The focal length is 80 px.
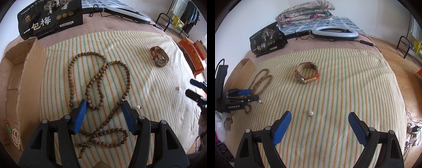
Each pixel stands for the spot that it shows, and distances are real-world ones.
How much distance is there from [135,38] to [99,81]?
0.559ft

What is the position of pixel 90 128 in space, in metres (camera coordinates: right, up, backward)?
(-0.020, -0.070, -0.103)

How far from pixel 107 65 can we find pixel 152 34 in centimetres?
25.5

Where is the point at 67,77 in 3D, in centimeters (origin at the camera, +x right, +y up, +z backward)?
(-6.5, 0.6, -13.1)

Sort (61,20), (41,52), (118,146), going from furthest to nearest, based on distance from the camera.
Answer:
(61,20) → (41,52) → (118,146)

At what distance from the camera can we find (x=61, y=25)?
0.599ft

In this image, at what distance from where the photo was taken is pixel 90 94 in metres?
0.12

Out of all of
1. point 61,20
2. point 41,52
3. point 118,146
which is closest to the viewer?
point 118,146

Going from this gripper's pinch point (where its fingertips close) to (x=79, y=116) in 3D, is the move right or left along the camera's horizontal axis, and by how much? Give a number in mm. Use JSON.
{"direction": "left", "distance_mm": 27}

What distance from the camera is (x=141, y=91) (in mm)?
134

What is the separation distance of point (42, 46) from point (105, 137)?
272 millimetres

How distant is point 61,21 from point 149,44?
285 mm

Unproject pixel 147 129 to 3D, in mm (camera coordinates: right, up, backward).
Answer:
(39, -43, -53)

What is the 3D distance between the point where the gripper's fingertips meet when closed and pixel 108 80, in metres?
0.04

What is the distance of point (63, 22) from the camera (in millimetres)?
177

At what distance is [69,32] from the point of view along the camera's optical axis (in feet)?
0.63

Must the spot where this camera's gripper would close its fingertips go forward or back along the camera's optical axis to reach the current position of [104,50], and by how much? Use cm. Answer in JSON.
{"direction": "forward", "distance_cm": 3.3}

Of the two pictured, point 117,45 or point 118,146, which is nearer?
point 118,146

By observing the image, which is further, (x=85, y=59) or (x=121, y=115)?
(x=85, y=59)

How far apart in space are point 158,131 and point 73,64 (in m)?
0.17

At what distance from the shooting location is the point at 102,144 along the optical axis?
3.67 inches

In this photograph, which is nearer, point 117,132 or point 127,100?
point 117,132

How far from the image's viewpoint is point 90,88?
12.7cm

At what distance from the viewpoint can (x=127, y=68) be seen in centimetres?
14.7

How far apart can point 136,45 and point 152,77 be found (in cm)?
9.3

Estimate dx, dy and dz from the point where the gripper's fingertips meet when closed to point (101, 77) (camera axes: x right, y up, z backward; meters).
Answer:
(-0.004, 0.041, -0.005)

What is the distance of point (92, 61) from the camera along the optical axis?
0.15 meters
